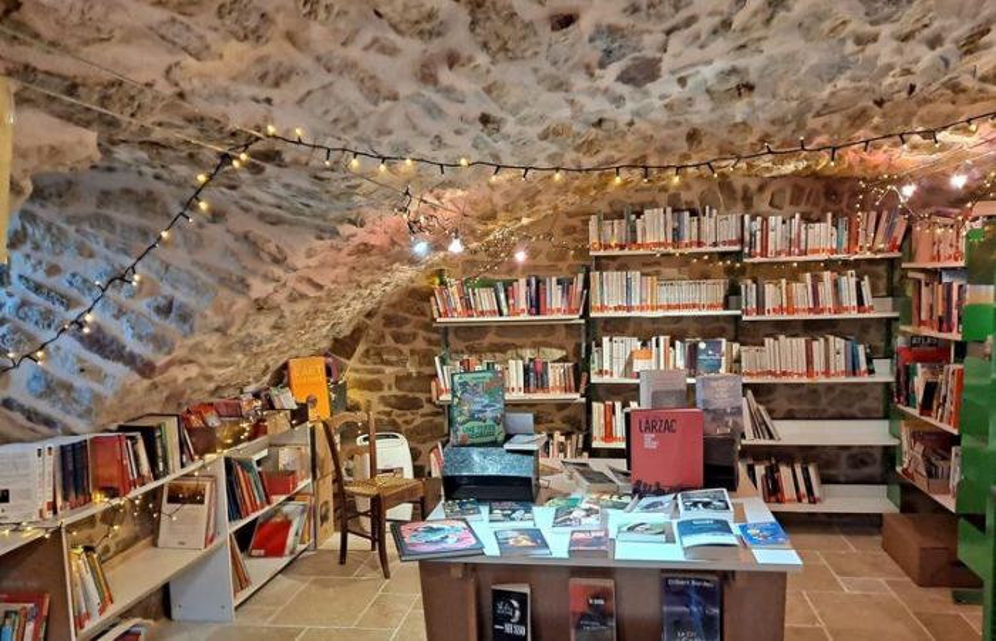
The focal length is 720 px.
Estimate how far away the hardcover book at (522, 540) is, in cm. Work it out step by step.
Edges: (496, 542), (547, 542)
Real span ≈ 17.6 cm
Apparent span = 547 - 496 = 51 px
Depth = focal length × real span / apparent span = 720 × 17.6 / 51 = 248.5 cm
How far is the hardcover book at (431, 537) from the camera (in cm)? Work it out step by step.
Edges: (394, 542), (478, 536)
Real span ≈ 29.3 cm
Apparent span = √((478 - 394)² + (542 - 536)²) = 84 px
Depth = focal length × real span / apparent span = 720 × 29.3 / 84 = 251.1 cm
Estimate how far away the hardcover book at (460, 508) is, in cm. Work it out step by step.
Edges: (443, 510), (481, 509)
Real span ≈ 14.9 cm
Apparent span = √((481 - 443)² + (510 - 509)²) = 38 px
Depth = focal length × real span / apparent span = 720 × 14.9 / 38 = 282.3 cm
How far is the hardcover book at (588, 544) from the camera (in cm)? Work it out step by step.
Edges: (568, 544), (610, 544)
Real span ≈ 13.8 cm
Apparent span = 610 - 568 = 42 px
Depth = focal length × real span / apparent span = 720 × 13.8 / 42 = 236.6 cm
